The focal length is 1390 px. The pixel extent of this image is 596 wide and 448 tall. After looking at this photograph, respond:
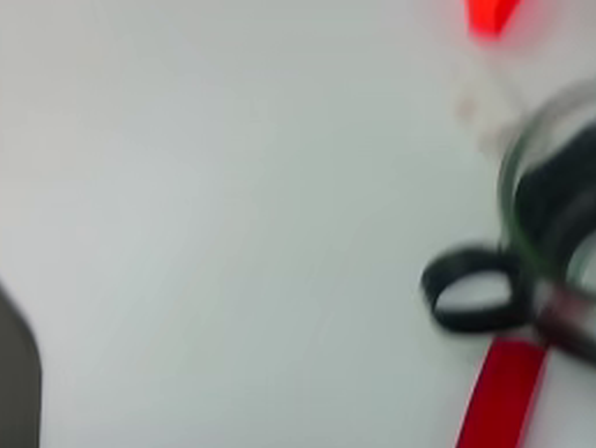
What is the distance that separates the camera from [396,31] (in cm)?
46.0

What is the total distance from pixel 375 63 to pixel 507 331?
0.113m

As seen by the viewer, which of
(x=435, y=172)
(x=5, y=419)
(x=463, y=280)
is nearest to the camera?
(x=463, y=280)

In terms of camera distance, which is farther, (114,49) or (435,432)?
(114,49)

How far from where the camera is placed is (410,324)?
1.299ft

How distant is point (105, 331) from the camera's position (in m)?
0.412

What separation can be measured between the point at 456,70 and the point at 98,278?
130 millimetres

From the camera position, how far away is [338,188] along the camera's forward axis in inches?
16.86

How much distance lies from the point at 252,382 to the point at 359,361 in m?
0.031

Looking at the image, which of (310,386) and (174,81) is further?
(174,81)

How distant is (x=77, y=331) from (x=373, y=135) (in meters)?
0.109

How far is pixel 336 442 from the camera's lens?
0.379 metres

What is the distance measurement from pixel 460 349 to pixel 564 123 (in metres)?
0.069

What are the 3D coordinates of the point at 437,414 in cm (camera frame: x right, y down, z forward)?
(3.8, 5.2, 37.8)

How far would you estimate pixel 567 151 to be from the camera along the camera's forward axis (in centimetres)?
38.5

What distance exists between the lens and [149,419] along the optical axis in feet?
1.288

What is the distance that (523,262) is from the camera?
35.6cm

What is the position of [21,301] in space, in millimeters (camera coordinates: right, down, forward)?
(-82, 23, 423)

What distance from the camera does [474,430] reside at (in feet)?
1.181

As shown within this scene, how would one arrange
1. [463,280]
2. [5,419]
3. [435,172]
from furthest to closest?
[5,419] > [435,172] > [463,280]

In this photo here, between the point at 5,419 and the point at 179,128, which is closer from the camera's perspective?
the point at 179,128

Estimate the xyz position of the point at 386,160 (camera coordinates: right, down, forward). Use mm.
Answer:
(27, -19, 431)

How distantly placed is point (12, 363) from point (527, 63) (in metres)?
0.561
